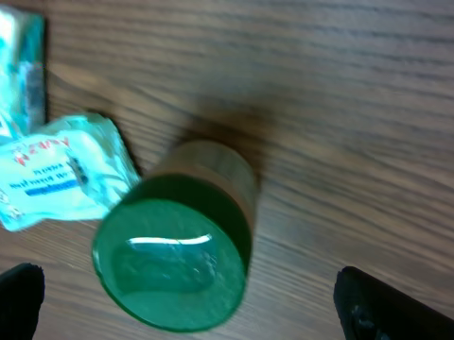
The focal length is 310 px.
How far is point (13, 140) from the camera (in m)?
0.196
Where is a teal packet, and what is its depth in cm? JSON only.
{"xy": [57, 175], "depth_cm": 19.0}
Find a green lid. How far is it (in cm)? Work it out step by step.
Position in the image: (172, 245)
Opposite edges: (99, 229), (246, 273)
Size in the image = sqrt((246 - 99)**2 + (273 - 229)**2) = 153 px
True size ~ 5.7 cm
Depth = focal length * true size / size in the image = 310 * 5.7 / 153 = 11.5 cm
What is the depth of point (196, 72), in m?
0.175
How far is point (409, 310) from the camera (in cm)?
6.5
